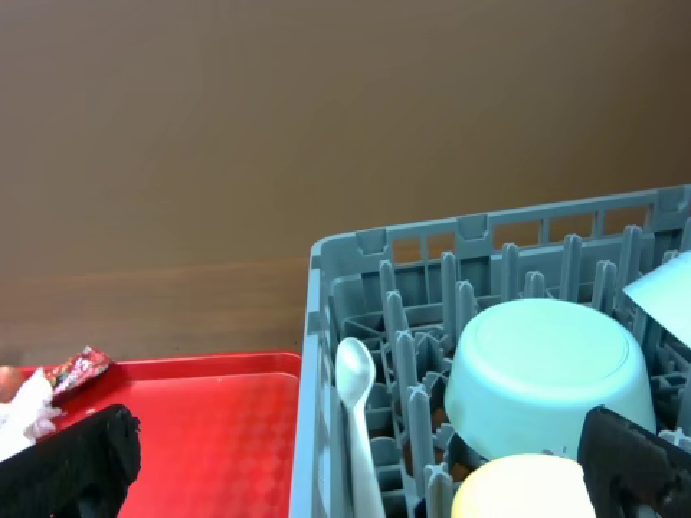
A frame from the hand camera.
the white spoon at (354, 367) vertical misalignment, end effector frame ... 5 inches down
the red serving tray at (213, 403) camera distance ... 16 inches
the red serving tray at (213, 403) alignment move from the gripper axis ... 5 inches left / 8 inches down
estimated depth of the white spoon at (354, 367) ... 13 inches
